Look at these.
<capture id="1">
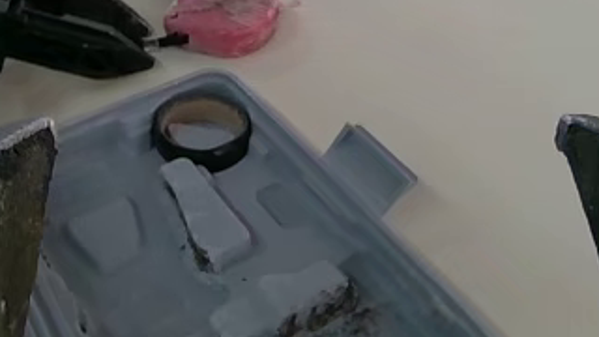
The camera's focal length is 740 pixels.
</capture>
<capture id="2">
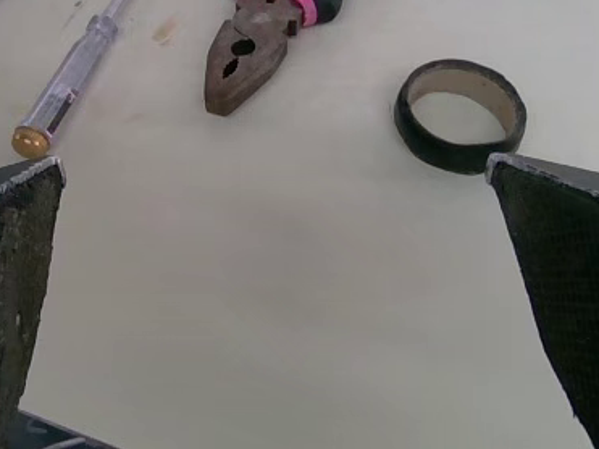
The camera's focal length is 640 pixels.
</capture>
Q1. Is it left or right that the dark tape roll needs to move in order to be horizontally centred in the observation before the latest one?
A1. Right.

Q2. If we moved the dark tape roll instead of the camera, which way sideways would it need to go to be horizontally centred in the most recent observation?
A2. Left.

